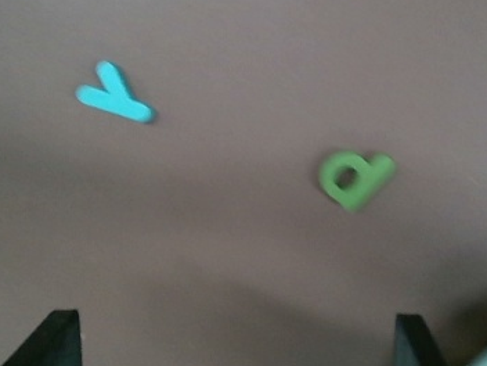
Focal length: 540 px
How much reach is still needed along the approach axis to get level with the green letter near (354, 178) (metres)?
About 0.098 m, forward only.
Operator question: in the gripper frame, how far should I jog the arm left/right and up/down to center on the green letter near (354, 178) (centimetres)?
Shift 4.9 cm right and 2.6 cm up.
